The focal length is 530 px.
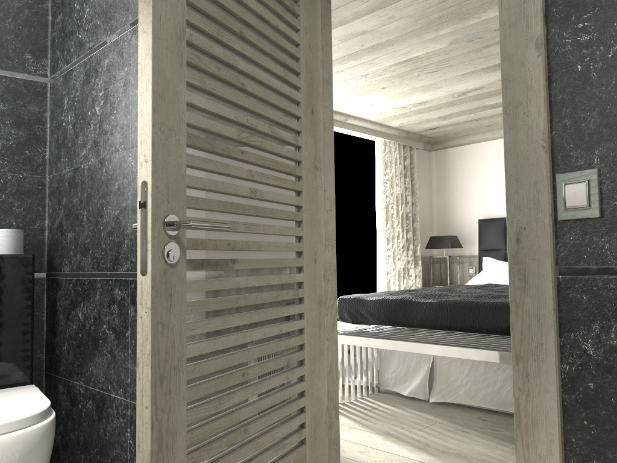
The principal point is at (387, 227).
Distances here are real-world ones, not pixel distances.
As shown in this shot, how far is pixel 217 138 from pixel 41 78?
1949 mm

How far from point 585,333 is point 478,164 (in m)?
6.02

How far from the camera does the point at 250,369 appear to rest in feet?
6.19

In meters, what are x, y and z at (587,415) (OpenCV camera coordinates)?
(0.53, 0.50, 1.40)

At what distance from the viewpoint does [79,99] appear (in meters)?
2.74

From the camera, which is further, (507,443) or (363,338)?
(363,338)

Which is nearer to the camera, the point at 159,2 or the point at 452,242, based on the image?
the point at 159,2

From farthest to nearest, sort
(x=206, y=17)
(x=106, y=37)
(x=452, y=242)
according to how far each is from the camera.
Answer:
(x=452, y=242) > (x=106, y=37) > (x=206, y=17)

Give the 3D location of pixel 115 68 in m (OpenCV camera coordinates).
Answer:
(-1.28, -0.75, 2.47)

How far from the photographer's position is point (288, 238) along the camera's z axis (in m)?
2.22

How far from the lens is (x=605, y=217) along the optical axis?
137cm

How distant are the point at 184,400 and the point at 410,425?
2231 mm

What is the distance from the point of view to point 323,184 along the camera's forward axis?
8.17 ft

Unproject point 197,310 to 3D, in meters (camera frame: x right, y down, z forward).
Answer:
(-0.59, 0.26, 1.64)

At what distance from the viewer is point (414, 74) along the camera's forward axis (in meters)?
4.81

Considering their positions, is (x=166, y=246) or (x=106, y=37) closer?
(x=166, y=246)

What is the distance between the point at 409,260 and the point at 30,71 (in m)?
4.88

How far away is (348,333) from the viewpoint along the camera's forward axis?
13.0 feet

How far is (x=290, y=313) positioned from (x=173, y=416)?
0.70 m

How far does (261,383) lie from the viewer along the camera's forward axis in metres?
1.95

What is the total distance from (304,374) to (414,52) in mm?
2963

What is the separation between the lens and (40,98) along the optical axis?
302 centimetres

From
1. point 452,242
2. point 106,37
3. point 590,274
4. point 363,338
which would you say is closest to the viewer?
point 590,274
